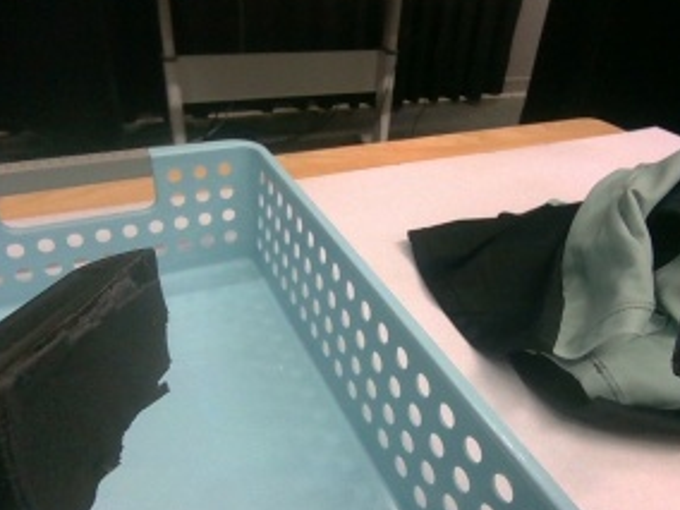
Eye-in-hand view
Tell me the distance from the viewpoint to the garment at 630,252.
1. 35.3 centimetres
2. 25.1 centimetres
2.
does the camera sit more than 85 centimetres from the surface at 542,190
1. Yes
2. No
2.
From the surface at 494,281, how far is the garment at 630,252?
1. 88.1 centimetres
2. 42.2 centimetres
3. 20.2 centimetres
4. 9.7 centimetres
4.
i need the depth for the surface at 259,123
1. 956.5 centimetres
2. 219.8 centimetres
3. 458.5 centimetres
2.
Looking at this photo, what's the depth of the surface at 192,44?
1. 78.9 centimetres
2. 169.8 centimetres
2.
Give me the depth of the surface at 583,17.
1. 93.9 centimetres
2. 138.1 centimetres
2.
